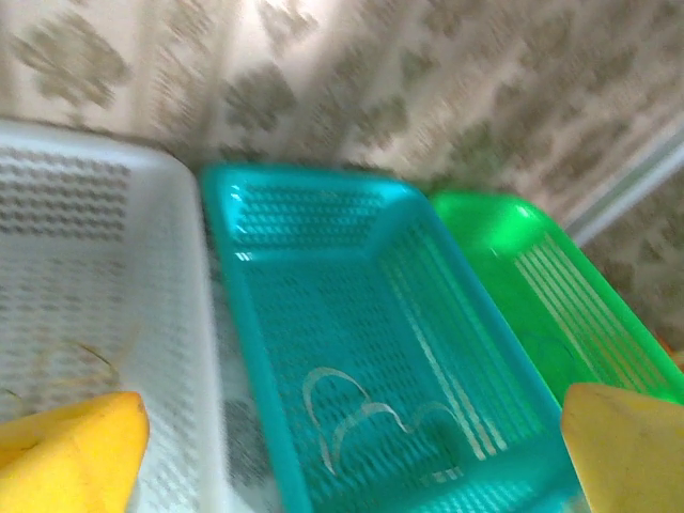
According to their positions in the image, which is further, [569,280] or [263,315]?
[569,280]

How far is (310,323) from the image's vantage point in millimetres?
437

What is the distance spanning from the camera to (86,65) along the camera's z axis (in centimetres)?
30.3

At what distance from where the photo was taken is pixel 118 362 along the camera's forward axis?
329 mm

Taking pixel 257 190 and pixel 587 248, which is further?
pixel 587 248

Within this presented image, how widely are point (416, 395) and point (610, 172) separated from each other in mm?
579

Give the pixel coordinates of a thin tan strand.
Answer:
[94,358]

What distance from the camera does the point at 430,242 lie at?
0.48 metres

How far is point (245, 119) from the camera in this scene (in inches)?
15.22

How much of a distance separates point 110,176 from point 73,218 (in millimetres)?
53

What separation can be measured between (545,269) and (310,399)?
17.08 inches

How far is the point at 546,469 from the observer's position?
1.138ft

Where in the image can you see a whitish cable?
(376, 407)

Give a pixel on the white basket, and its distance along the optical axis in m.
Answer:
(161, 268), 0.332 m

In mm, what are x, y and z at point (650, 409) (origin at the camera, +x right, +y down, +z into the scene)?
(56, 28, 76)

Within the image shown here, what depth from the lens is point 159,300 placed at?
323mm

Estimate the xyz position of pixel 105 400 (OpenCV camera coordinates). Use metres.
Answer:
(-0.050, 0.030, 0.085)

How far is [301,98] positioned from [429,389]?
323 mm

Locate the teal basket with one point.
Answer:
(247,310)

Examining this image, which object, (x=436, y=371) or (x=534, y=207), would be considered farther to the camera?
(x=534, y=207)

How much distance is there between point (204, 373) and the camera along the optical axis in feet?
0.83
